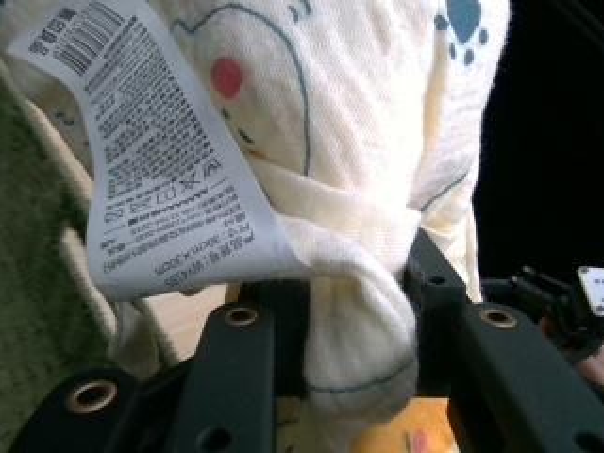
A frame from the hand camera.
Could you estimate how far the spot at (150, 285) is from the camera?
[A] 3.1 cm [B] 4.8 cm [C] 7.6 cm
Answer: [C] 7.6 cm
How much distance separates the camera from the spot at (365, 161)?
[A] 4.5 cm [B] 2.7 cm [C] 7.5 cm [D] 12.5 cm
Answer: [C] 7.5 cm
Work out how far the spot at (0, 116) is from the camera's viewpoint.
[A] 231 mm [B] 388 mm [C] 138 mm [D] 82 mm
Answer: [A] 231 mm
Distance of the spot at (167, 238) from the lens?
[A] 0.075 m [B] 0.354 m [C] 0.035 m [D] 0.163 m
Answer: [A] 0.075 m
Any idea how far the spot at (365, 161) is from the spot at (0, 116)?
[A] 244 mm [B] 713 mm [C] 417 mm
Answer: [A] 244 mm
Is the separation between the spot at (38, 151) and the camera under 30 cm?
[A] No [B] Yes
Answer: [B] Yes
